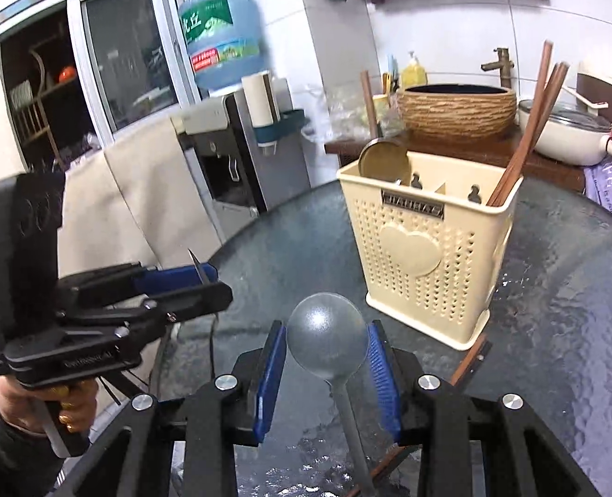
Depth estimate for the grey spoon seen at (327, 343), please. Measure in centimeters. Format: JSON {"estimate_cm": 11.4}
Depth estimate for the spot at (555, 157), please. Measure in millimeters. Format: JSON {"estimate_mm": 472}
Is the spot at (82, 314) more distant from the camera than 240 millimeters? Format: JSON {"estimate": false}
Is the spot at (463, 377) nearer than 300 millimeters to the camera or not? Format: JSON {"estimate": true}
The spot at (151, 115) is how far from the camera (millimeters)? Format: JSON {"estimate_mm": 953}
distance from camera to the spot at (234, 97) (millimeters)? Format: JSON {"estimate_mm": 787}
